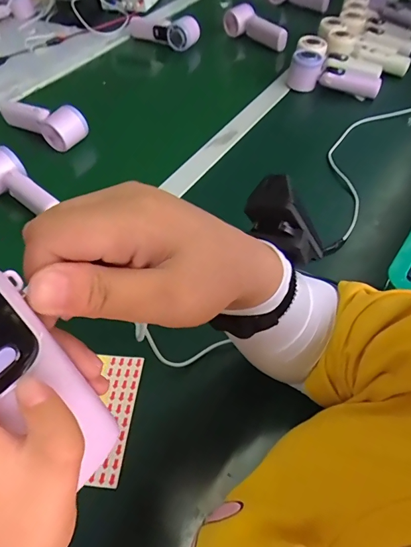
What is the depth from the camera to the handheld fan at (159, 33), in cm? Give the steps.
Opposite edges: (128, 32), (200, 31)
Actual span parallel to the image plane ≈ 17.1 cm
Apparent span = √((200 - 128)² + (32 - 31)²) = 72 px
Focal length ≈ 380 px
Distance from the camera = focal length · actual span / apparent span = 380 · 17.1 / 72 = 90.3 cm
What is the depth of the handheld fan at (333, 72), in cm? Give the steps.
Opposite edges: (289, 66), (380, 89)
Actual span parallel to the image plane ≈ 17.9 cm
Apparent span = √((380 - 289)² + (89 - 66)²) = 94 px
Distance from the camera = focal length · actual span / apparent span = 380 · 17.9 / 94 = 72.4 cm
